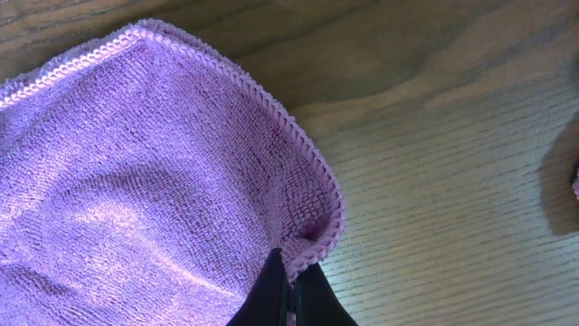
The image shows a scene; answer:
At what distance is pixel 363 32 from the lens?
133 mm

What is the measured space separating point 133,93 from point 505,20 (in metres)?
0.17

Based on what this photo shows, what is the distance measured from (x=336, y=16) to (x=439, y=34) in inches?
1.89

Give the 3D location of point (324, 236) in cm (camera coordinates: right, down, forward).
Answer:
(1.1, 2.3, 8.8)

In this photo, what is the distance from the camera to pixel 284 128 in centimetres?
11.9

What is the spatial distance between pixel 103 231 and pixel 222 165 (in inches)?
2.64

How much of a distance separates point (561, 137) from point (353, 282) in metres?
0.13

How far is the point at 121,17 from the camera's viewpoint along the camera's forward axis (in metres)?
0.13

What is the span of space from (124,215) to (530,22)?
207 mm

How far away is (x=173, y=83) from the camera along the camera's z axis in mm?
130

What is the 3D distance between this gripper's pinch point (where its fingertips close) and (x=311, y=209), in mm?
21

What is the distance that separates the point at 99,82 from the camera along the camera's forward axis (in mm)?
129

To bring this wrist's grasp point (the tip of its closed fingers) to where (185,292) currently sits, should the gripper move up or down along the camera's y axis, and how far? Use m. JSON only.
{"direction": "down", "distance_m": 0.030}

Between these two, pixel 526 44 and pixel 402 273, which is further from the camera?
pixel 402 273

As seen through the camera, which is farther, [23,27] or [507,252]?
[507,252]

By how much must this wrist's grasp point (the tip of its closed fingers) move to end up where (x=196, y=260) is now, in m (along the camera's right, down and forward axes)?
(-0.043, 0.012, 0.044)

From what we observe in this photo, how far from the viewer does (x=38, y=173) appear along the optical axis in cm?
13.6

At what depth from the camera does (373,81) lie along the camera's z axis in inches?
5.42

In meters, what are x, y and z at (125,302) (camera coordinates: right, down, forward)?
(-0.082, 0.071, 0.148)

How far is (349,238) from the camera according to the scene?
0.512ft

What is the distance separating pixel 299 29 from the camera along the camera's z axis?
132 mm

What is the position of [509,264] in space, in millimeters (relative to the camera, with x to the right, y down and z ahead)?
(123, 57, 161)

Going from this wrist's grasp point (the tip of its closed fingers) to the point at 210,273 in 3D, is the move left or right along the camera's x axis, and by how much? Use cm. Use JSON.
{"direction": "left", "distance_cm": 3.6}

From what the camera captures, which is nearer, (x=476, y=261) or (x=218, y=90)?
(x=218, y=90)

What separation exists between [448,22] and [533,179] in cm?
9.2
